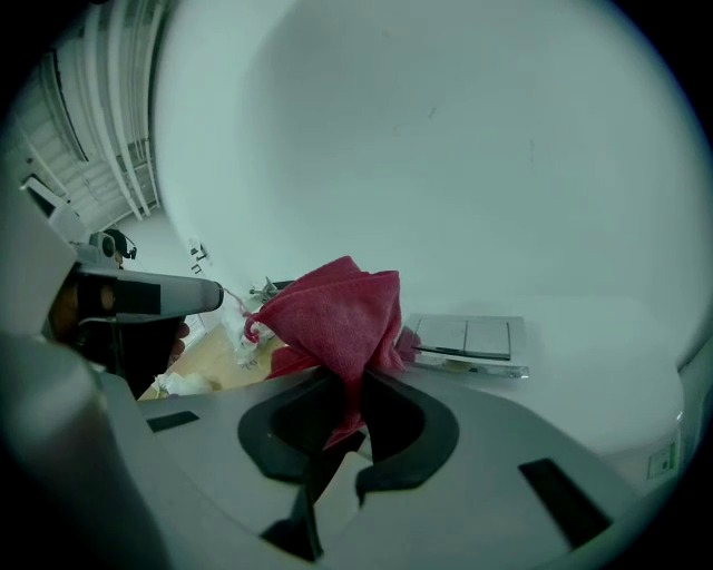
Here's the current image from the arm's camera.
[request] which is nearer, point x=421, y=136 or point x=391, y=315
[reply] Pretty sure it's point x=391, y=315.
[request] which is nearer, point x=442, y=411 or point x=375, y=369
[reply] Pretty sure it's point x=442, y=411.
[request] which is nearer, point x=420, y=396 or point x=367, y=281
[reply] Pretty sure it's point x=420, y=396.
[request] Can you measure point x=391, y=315 to point x=442, y=411? Round it.
[reply] Approximately 7cm.
[request] How far from the camera would you say point x=247, y=408 is? Round it.
[reply] I'd estimate 5cm.
